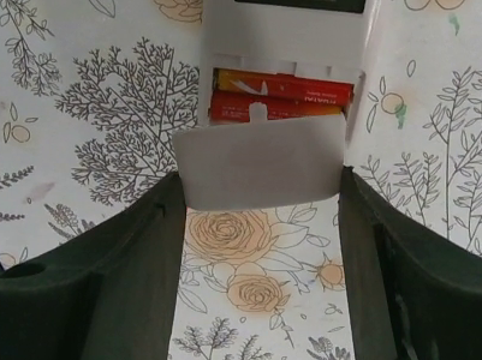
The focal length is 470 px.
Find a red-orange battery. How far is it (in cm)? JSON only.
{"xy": [280, 85], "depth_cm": 15.0}
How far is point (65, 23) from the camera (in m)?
0.156
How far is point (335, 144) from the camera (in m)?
0.136
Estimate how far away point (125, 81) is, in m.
0.167
